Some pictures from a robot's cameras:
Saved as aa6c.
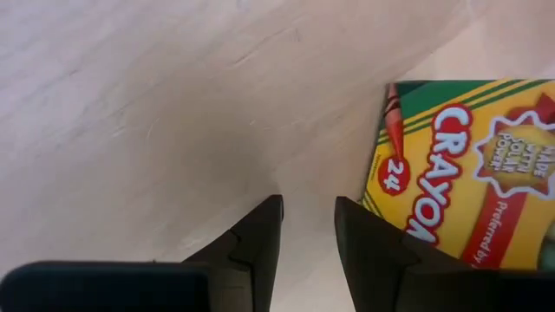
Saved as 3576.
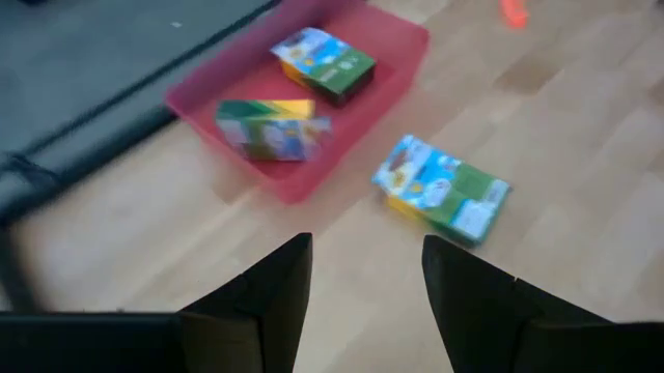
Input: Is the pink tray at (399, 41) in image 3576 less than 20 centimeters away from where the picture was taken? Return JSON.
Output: {"result": false}
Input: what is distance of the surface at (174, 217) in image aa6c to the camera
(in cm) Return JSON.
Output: {"result_cm": 9.7}
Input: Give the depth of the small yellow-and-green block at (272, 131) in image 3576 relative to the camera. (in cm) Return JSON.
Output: {"result_cm": 34.3}
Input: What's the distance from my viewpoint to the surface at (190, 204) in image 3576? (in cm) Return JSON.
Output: {"result_cm": 36.8}
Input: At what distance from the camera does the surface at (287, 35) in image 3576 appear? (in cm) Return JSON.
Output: {"result_cm": 45.2}
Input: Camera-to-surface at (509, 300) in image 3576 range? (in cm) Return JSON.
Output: {"result_cm": 6.4}
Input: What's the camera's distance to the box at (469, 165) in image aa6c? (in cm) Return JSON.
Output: {"result_cm": 8.7}
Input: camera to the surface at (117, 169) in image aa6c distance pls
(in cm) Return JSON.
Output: {"result_cm": 8.6}
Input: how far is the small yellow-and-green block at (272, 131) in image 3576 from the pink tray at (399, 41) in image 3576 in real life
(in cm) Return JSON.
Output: {"result_cm": 20.4}
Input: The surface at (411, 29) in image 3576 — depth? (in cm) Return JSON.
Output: {"result_cm": 39.2}
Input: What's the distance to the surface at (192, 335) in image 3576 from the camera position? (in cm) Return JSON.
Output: {"result_cm": 3.6}
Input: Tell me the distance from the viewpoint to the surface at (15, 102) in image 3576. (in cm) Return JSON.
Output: {"result_cm": 46.3}
